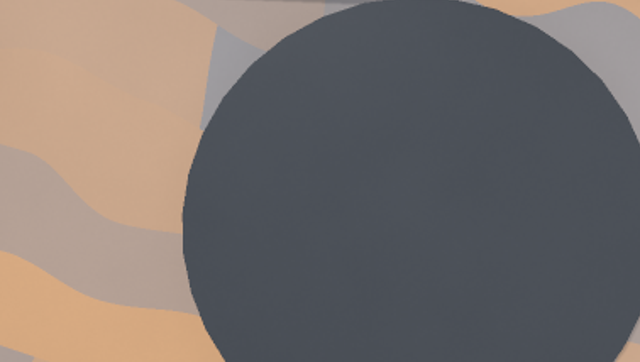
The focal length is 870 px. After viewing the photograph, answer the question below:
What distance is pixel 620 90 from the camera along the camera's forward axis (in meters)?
0.177

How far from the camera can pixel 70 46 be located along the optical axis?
0.620ft

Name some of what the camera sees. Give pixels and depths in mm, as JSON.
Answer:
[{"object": "coaster", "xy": [419, 229], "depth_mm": 182}]

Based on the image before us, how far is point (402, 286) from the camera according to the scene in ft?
0.605

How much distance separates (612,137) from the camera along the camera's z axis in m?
0.174

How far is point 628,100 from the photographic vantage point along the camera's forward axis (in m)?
0.177

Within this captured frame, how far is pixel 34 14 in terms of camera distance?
0.620 feet

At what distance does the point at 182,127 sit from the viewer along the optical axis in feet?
0.620
